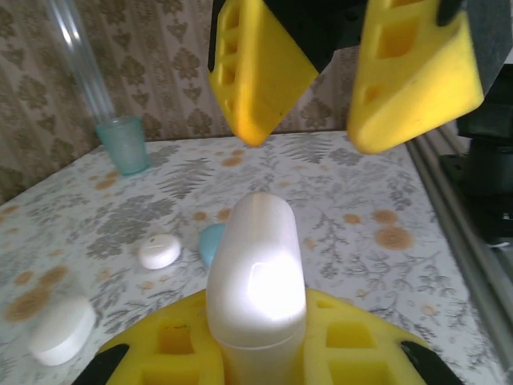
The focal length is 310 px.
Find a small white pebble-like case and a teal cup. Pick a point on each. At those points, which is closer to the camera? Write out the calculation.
Small white pebble-like case: at (61, 333), depth ≈ 26.0 cm
Teal cup: at (122, 134), depth ≈ 55.4 cm
Depths: 26.0 < 55.4
Closer: small white pebble-like case
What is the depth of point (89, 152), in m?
0.758
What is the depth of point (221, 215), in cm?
43.1
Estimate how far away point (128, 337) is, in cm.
6.4
